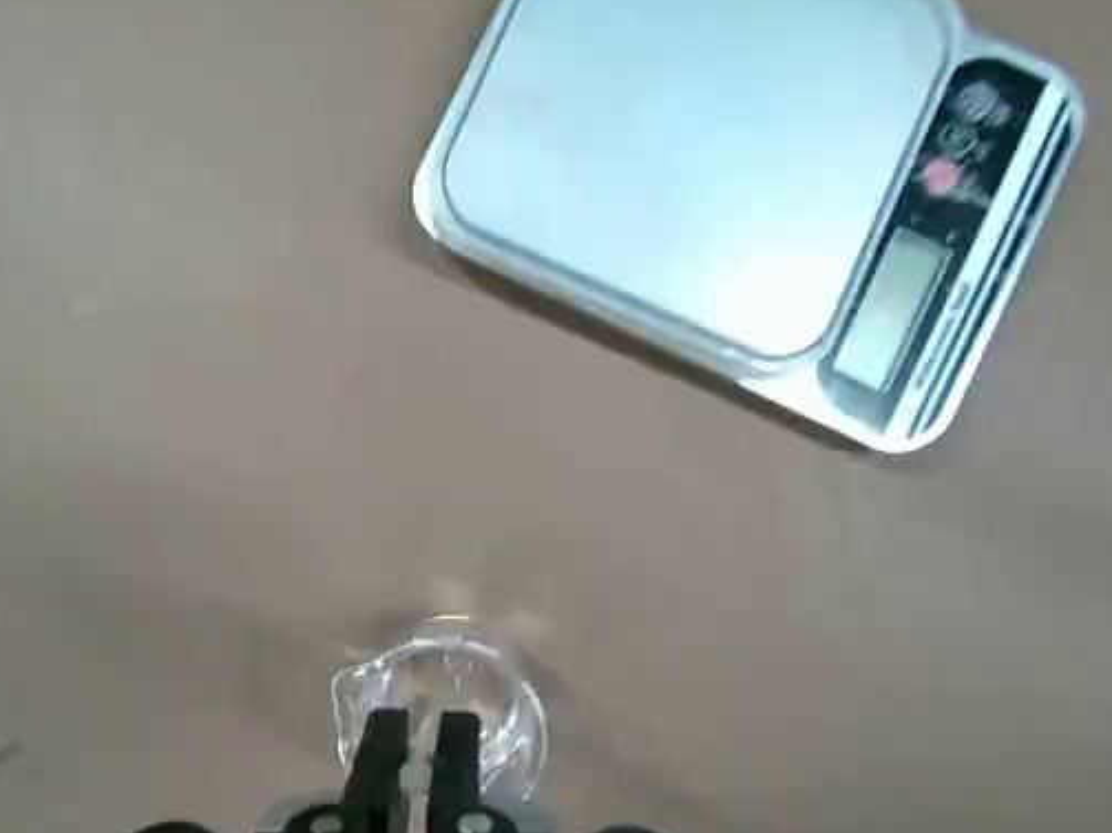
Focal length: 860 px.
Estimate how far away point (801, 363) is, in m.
0.28
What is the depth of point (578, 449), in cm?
31.4
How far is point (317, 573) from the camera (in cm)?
31.4
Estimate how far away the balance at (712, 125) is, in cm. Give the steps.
Real size ≈ 19.9 cm
Edges: (490, 20), (1018, 269)
Size in pixels = √((1018 − 490)² + (269 − 20)²) = 584 px
Distance = focal length × real size / size in pixels = 860 × 19.9 / 584 = 29.3 cm
